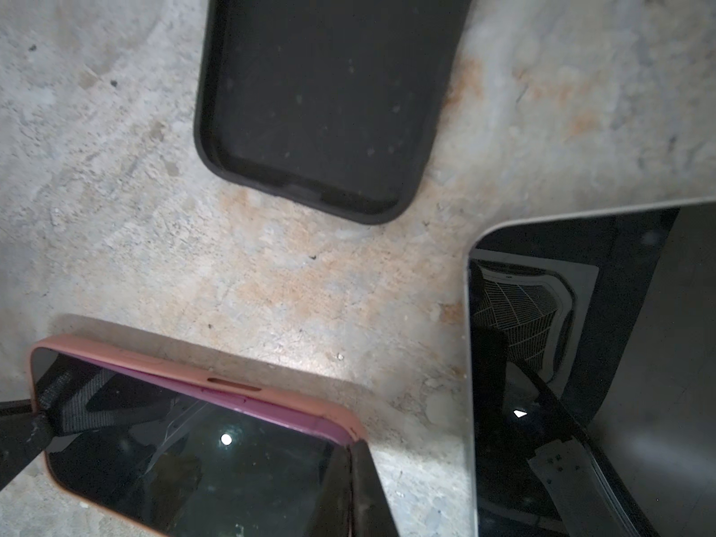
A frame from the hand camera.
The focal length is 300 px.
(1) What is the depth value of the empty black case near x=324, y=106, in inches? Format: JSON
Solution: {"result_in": 3.7}
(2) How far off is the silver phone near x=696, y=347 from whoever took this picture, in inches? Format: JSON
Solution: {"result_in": 3.1}
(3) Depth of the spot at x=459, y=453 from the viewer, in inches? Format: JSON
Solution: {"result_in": 4.0}
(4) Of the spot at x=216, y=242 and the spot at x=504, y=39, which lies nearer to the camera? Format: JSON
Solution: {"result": "spot at x=504, y=39"}
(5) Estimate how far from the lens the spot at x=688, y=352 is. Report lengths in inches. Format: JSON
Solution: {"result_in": 3.1}
